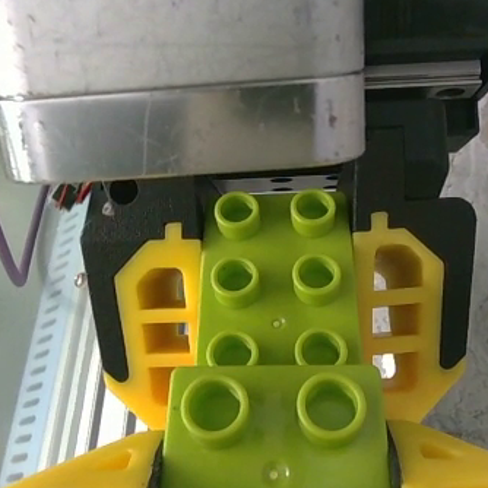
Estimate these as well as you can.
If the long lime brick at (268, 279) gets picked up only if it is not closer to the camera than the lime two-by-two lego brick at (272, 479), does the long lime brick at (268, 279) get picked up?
yes
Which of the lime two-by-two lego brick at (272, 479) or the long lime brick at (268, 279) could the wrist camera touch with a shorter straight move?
the lime two-by-two lego brick
